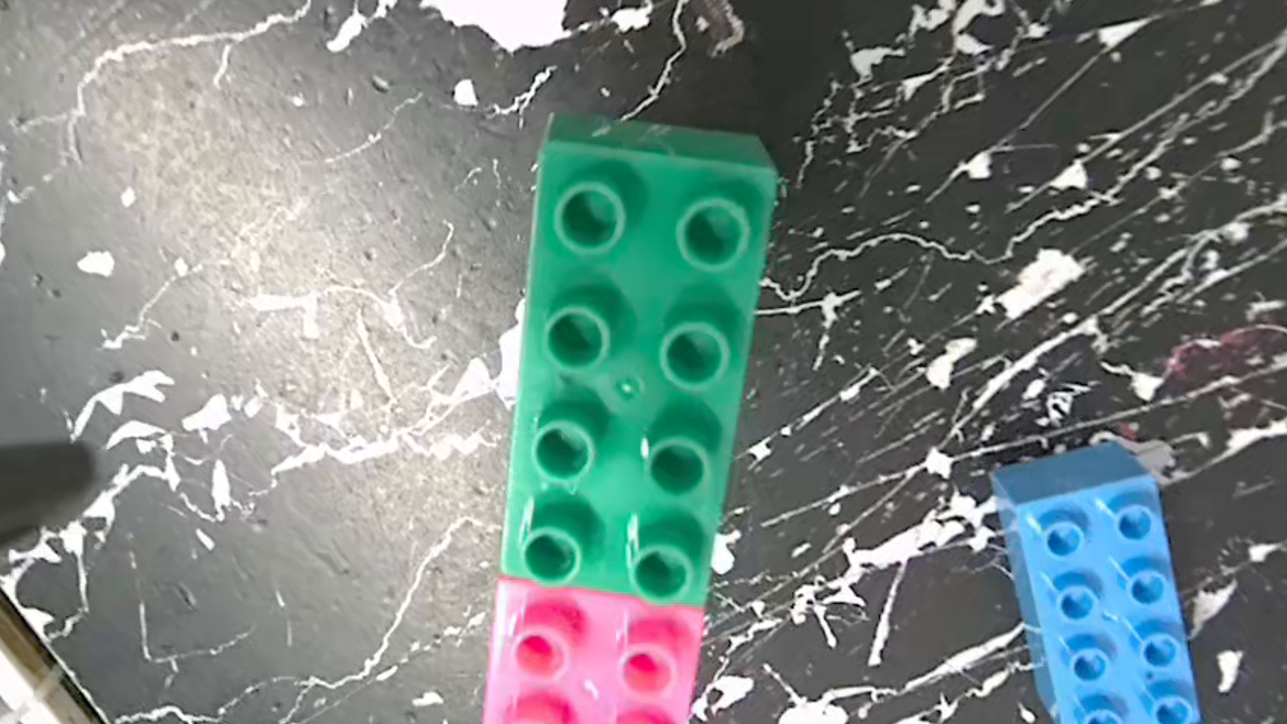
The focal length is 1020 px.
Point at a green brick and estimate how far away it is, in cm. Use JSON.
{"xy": [653, 199], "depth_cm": 13.4}
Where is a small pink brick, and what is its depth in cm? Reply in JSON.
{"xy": [592, 661], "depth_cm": 15.4}
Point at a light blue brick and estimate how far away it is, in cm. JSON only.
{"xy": [1078, 503], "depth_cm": 24.2}
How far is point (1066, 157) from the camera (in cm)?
24.3
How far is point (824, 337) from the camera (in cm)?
25.8
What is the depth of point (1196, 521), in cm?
25.9
